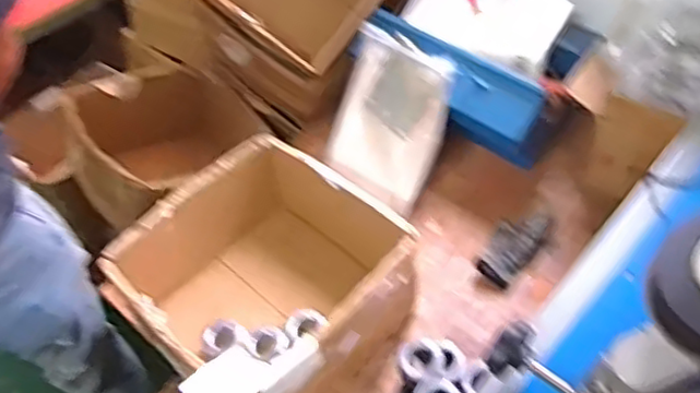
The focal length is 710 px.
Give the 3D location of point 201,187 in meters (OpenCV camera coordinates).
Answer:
(-0.216, -0.013, 1.044)

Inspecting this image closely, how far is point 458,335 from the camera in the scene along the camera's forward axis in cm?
106.1

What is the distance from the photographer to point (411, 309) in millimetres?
1051

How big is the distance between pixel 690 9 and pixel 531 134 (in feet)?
1.00

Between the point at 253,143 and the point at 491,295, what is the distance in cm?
43.2

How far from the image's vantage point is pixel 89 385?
1196 millimetres

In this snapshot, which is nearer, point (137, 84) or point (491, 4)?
point (491, 4)

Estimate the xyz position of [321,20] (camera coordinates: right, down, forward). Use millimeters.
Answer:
(-55, -354, 1437)

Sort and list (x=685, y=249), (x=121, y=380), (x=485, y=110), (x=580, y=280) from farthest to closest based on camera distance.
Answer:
1. (x=121, y=380)
2. (x=485, y=110)
3. (x=580, y=280)
4. (x=685, y=249)

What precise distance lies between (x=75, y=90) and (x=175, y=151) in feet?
0.73

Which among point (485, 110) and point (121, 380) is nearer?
point (485, 110)

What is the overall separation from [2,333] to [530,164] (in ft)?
2.74

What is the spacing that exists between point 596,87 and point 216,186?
590 millimetres

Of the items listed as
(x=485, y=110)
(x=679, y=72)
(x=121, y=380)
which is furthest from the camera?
(x=121, y=380)

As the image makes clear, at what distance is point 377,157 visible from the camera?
1.19 metres

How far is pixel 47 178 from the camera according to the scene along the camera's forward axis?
153.2 cm

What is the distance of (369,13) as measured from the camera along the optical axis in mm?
1213

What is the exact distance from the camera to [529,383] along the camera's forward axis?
750 mm

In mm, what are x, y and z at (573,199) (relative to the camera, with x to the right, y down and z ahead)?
(394, 5, 1227)

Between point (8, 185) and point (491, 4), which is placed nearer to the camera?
point (8, 185)

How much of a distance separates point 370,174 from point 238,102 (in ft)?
1.35

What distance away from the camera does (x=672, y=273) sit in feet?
1.92

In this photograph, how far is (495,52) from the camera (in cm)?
113.3
